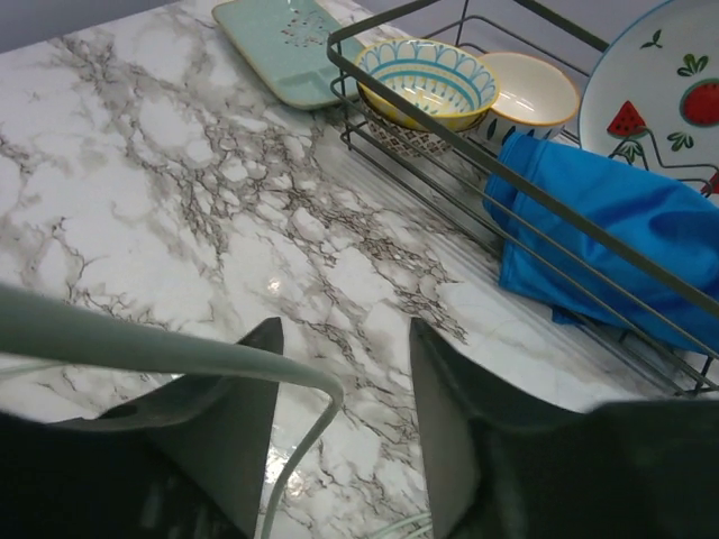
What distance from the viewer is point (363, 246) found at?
0.383 metres

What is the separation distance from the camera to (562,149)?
0.350m

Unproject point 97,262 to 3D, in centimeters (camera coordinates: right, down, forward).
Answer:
(-20.6, -0.8, 33.9)

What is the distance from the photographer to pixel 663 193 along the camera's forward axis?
1.025ft

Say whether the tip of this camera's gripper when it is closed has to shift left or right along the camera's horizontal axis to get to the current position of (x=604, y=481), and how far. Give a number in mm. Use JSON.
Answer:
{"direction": "right", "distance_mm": 26}

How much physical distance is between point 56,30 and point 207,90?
0.682ft

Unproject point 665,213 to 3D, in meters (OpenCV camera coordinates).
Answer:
(0.215, -0.041, 0.310)

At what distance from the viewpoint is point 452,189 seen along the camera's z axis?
1.439 feet

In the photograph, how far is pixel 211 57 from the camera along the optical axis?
507 millimetres

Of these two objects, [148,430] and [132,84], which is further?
[132,84]

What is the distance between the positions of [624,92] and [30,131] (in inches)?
21.81

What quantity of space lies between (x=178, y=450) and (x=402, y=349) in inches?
10.86

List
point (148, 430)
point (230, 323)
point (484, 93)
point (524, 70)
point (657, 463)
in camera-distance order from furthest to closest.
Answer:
point (524, 70) → point (484, 93) → point (230, 323) → point (148, 430) → point (657, 463)

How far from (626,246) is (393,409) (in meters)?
0.182

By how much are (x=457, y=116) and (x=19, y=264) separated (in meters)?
0.350

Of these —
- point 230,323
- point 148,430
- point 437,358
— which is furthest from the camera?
point 230,323

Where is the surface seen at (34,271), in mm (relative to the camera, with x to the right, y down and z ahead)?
(-247, -1, 328)

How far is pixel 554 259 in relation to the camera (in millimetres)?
331

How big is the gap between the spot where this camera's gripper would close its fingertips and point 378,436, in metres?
0.173

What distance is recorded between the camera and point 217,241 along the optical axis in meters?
0.365

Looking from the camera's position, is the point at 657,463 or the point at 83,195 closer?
the point at 657,463

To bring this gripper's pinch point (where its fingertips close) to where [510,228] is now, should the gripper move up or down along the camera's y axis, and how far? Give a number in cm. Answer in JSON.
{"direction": "up", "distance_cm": 5.3}

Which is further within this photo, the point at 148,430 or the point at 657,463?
the point at 148,430

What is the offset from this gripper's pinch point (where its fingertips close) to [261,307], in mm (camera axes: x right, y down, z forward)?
(-71, 7, 188)

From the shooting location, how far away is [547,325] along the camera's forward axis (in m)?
0.364

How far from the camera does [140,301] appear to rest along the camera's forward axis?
0.326 meters

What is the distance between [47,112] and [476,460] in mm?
516
